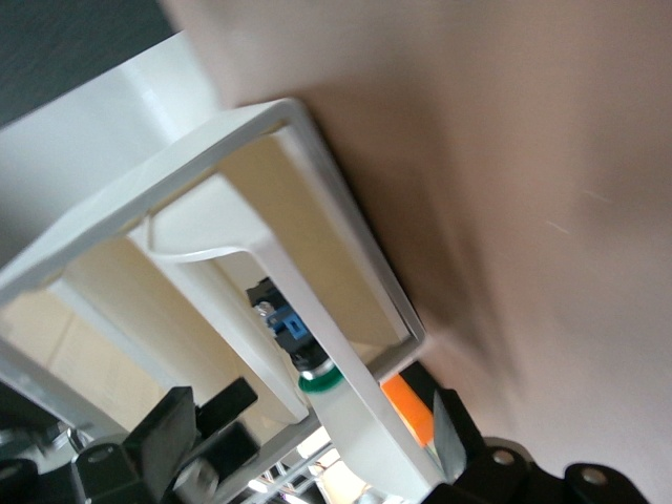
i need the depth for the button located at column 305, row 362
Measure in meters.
0.34 m.
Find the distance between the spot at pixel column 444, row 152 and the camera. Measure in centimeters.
19 cm from the camera.
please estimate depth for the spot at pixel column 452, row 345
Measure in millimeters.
Around 376 mm.
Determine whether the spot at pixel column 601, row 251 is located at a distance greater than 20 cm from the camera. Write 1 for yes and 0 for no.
0
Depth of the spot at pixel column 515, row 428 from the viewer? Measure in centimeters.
Somewhere near 35 cm.
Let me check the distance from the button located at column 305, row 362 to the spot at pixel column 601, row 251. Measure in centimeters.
25 cm
